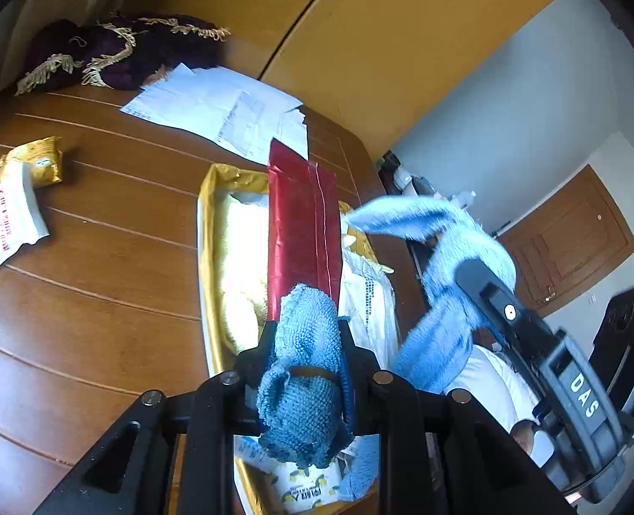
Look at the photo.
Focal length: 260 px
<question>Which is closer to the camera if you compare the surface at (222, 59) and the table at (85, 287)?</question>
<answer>The table at (85, 287) is closer.</answer>
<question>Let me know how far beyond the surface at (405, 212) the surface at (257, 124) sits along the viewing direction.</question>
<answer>The gap is 22.3 cm.</answer>
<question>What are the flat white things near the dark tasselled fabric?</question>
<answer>Sheets of paper</answer>
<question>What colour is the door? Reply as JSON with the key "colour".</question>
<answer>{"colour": "brown"}</answer>
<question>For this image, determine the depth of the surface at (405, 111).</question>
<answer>61.4 cm from the camera.</answer>
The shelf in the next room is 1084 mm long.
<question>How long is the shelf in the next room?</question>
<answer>The shelf in the next room is 1084 mm long.</answer>
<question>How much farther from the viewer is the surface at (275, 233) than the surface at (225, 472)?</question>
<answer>by 14.0 cm</answer>
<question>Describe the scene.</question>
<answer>A black gripper with blue cloth wrapped on its jaws is held over a gold-rimmed container on a brown wooden surface. The container holds a shiny red packet, a pale fluffy item and white plastic packaging. Papers and dark tasselled fabric lie nearby, and a room with a door is visible to the right.</answer>
